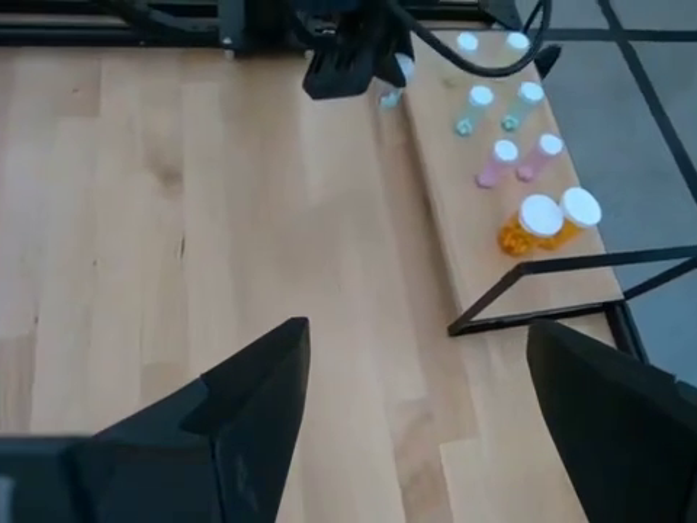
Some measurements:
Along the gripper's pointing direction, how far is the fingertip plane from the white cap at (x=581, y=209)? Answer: Still 37.1 centimetres.
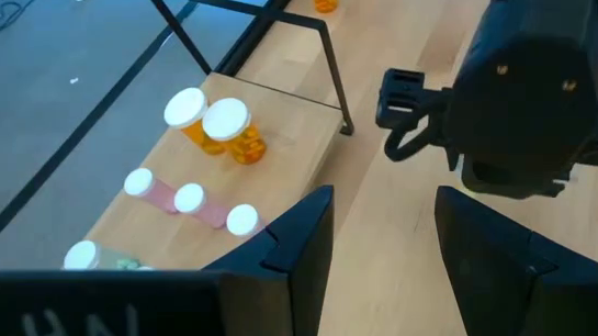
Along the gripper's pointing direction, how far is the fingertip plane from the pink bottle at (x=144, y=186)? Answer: Still 19.4 centimetres.
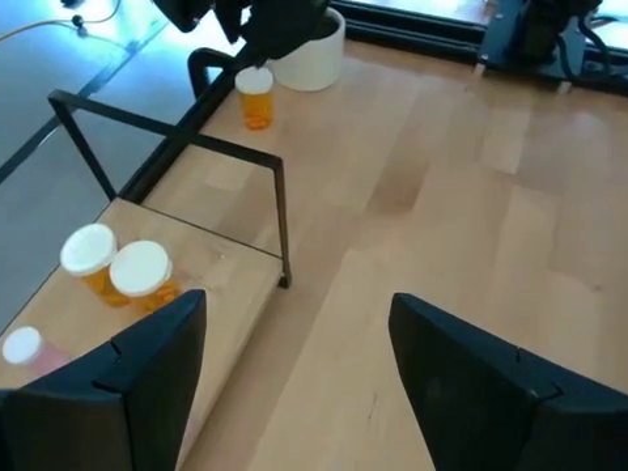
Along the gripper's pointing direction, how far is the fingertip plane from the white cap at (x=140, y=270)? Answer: Still 19.6 centimetres.
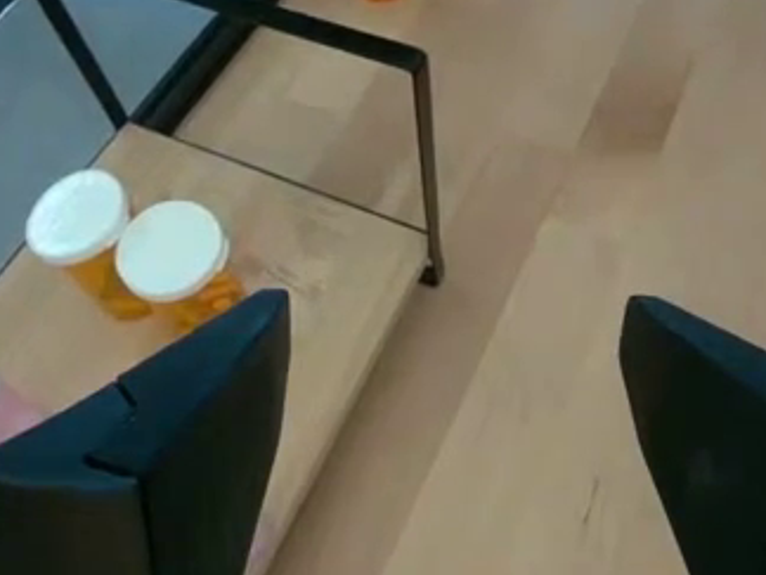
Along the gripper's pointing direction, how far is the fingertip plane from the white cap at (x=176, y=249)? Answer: Still 19.7 centimetres.
